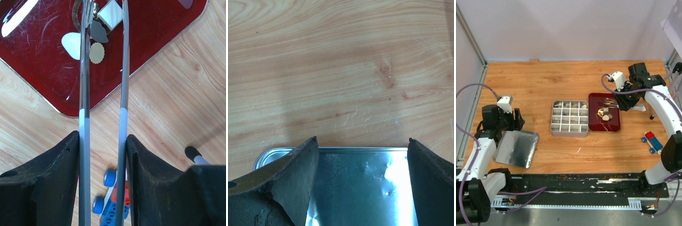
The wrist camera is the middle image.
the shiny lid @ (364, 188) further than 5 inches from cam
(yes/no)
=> Yes.
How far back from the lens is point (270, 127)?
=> 22.6 centimetres.
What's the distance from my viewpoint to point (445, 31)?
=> 24.9 centimetres.
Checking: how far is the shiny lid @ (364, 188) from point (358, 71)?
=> 12.1 centimetres.
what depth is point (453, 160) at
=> 24.1 centimetres.
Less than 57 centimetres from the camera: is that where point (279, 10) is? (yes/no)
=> Yes.
